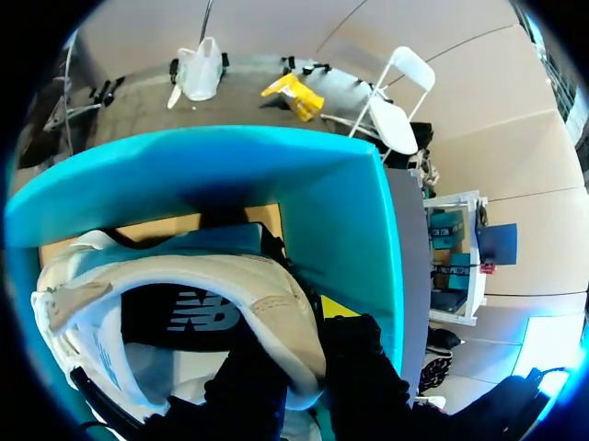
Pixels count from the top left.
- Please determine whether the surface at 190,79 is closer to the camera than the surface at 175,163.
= no
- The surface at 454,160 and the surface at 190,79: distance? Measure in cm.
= 227.8
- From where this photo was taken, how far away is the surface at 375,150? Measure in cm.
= 8.7
